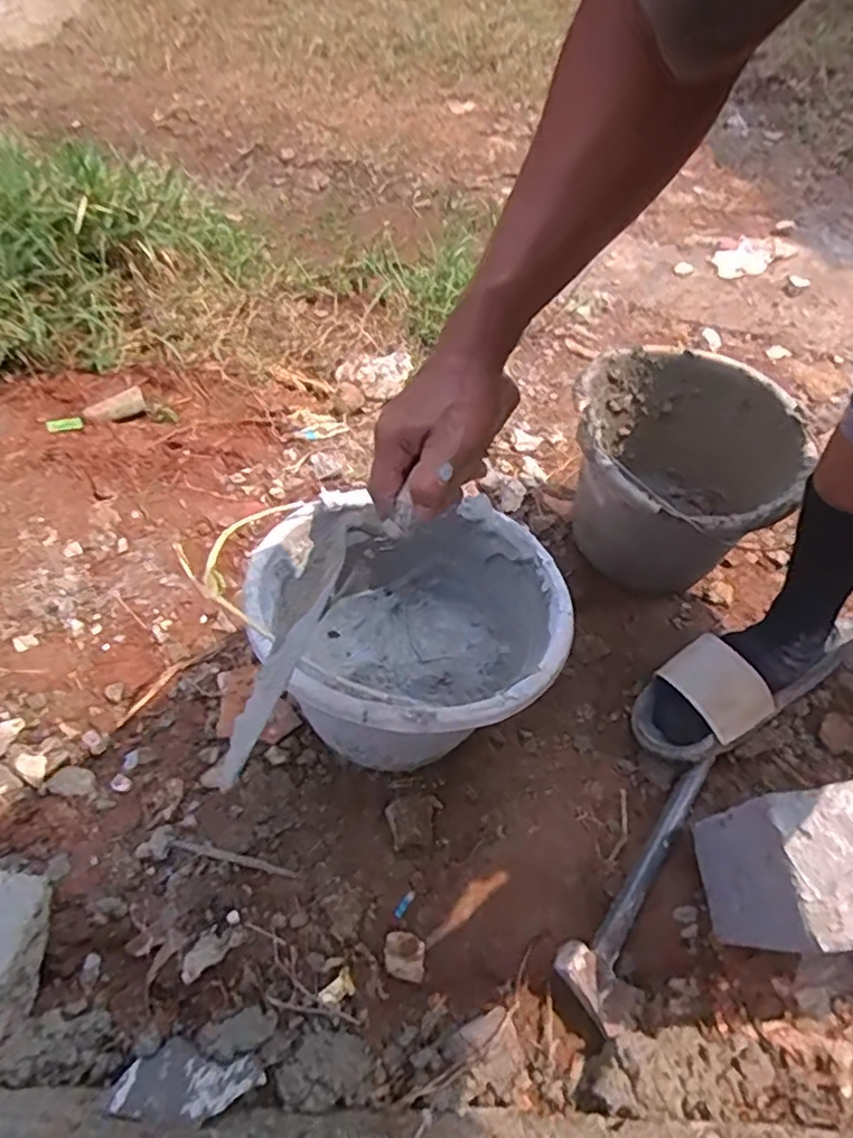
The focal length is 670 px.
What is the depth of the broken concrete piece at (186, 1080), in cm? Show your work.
Edge pixels: (107, 1110), (264, 1071)
Physical size: about 12.1 cm
Apparent size = sqrt((264 - 107)^2 + (1110 - 1071)^2) = 162 px
Distance from the camera = focal length * physical size / apparent size = 670 * 12.1 / 162 = 50.0 cm
